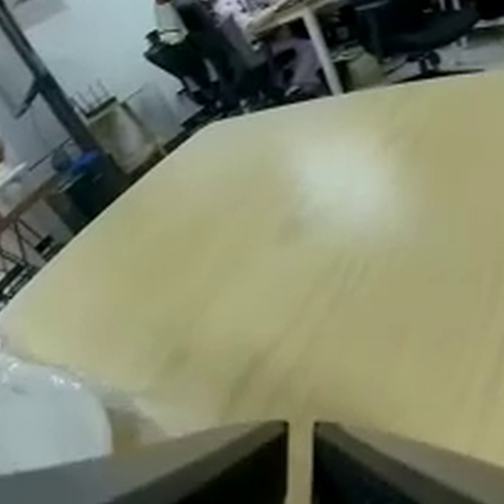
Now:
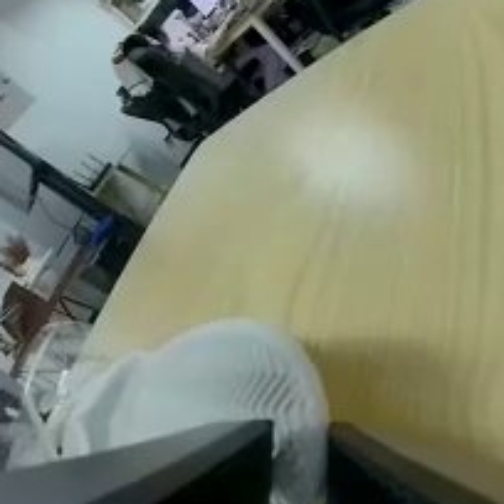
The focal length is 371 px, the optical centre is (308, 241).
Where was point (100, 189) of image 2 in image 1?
[96, 119]
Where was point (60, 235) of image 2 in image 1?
[40, 152]
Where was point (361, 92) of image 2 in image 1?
[400, 143]
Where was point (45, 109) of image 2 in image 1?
[72, 21]
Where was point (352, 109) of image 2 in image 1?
[384, 164]
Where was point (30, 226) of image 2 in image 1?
[14, 132]
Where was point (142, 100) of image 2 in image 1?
[169, 49]
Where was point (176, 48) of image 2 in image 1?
[221, 10]
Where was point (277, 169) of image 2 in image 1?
[282, 194]
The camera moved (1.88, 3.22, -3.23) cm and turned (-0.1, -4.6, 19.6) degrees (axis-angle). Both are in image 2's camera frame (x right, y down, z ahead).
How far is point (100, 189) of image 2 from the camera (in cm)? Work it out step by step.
Match in image 1: (96, 119)
Lens distortion: too large to triangulate
Depth by eye ≈ 268.2 cm
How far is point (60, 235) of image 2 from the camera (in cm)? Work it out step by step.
Match in image 1: (40, 152)
Lens distortion: too large to triangulate
Depth by eye ≈ 212.2 cm
